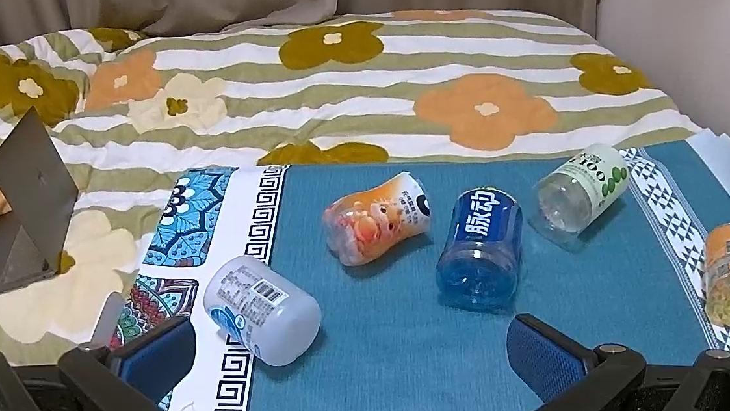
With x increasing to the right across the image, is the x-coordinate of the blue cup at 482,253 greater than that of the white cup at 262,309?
Yes
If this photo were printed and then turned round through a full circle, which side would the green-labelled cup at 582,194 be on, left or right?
Right
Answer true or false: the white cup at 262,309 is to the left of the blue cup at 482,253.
True
